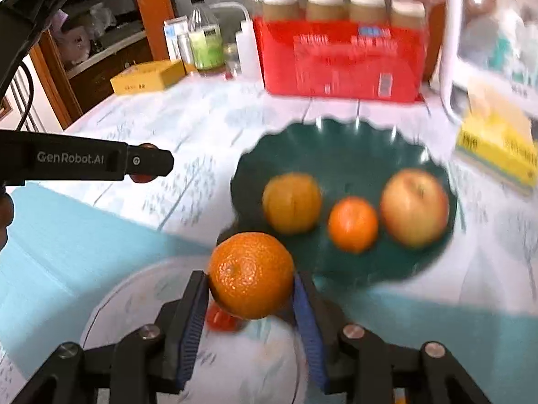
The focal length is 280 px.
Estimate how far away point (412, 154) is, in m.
0.298
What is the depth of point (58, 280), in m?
0.261
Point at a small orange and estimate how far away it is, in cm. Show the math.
Location: (250, 269)
Endpoints: (250, 232), (250, 319)
Apparent span = 319 - 232 = 87 px
True span ≈ 4.0 cm
Depth = focal length · true span / apparent span = 280 · 4.0 / 87 = 12.9 cm
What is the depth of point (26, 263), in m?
0.284
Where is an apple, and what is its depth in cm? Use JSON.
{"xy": [413, 206], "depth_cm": 19.8}
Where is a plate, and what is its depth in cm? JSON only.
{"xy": [352, 159], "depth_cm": 32.5}
